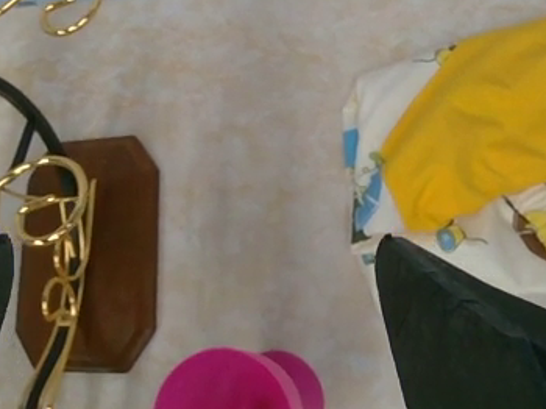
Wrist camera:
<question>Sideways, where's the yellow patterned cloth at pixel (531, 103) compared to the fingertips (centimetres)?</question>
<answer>Right: 23.8 centimetres</answer>
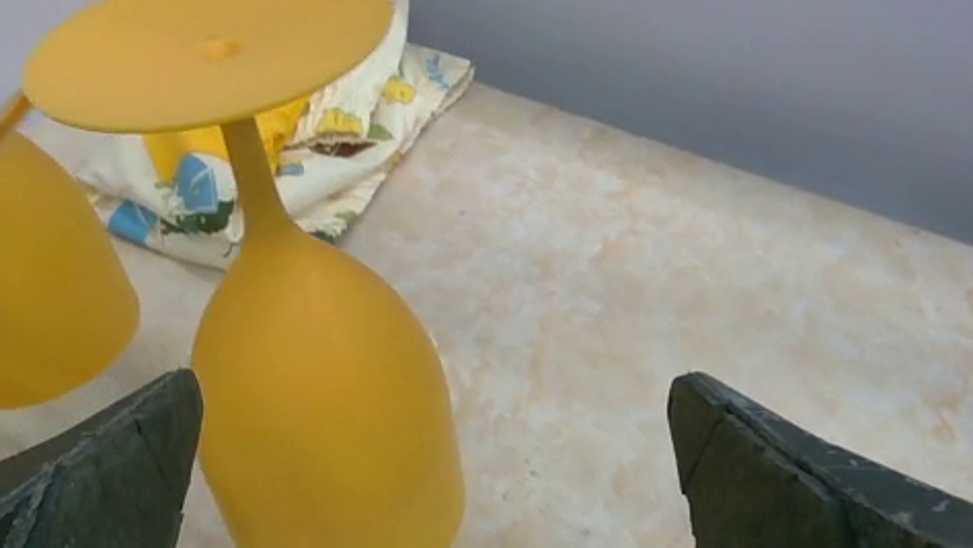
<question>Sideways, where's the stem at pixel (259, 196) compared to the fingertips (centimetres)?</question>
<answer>Left: 4.2 centimetres</answer>
